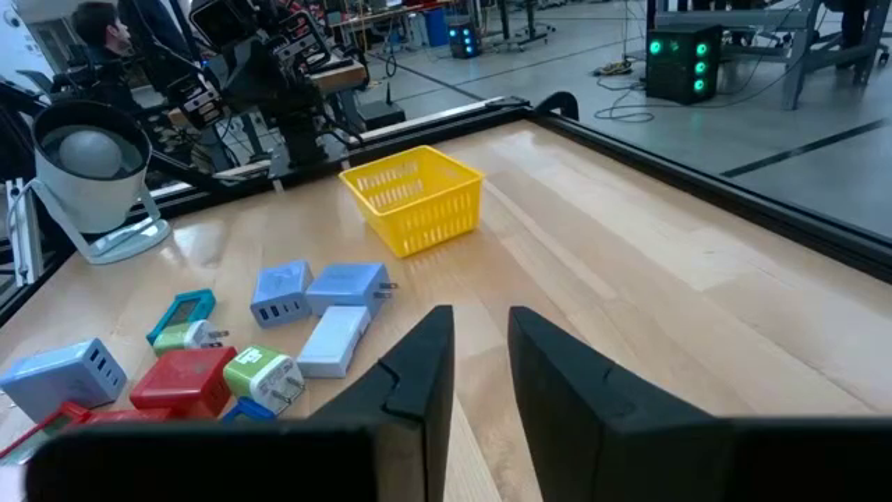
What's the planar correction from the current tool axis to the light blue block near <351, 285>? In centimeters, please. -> left by 8.4; down by 9.6
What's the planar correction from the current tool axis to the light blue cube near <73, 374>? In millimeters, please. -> left by 277; down by 139
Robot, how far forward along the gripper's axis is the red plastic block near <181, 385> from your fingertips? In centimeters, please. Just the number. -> 15.0
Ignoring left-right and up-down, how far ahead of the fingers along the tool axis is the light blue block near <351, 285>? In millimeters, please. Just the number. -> 231
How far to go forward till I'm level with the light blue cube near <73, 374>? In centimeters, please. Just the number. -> 17.2
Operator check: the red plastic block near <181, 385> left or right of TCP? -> left
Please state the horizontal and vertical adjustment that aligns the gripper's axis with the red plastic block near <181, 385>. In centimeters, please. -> left by 18.5; down by 13.2
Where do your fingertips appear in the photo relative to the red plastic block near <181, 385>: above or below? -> above
